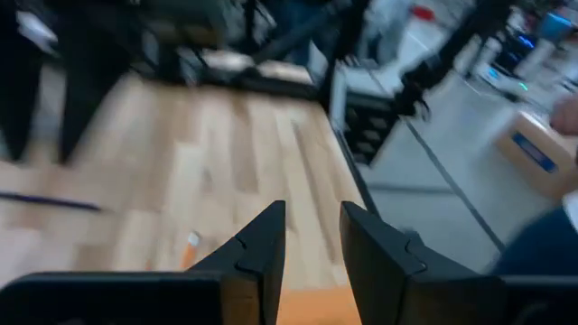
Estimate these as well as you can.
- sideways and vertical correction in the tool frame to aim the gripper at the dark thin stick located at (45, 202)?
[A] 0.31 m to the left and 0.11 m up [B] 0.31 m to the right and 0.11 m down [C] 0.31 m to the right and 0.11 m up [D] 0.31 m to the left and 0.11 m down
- [D]
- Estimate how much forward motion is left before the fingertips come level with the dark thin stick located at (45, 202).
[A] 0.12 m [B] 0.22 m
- [B]
